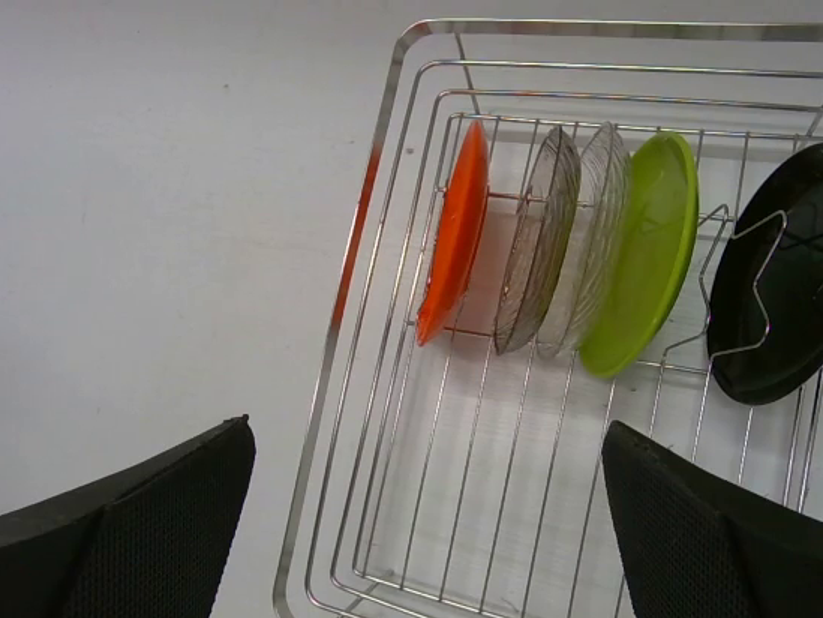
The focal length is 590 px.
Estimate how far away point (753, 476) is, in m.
0.40
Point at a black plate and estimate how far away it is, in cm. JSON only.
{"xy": [813, 285], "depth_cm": 30.6}
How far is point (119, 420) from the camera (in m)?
0.54
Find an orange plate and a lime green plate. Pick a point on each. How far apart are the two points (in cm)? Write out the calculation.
Orange plate: at (466, 198), depth ≈ 32.5 cm
Lime green plate: at (652, 254), depth ≈ 32.3 cm
Difference in the image plane ≈ 10.7 cm
Depth difference = 32.5 − 32.3 = 0.2 cm
Distance = √(difference in the image plane² + depth difference²) = √(10.7² + 0.2²) = 10.7 cm
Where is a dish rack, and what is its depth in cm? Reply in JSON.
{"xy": [448, 554], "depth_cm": 44.3}
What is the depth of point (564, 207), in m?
0.31
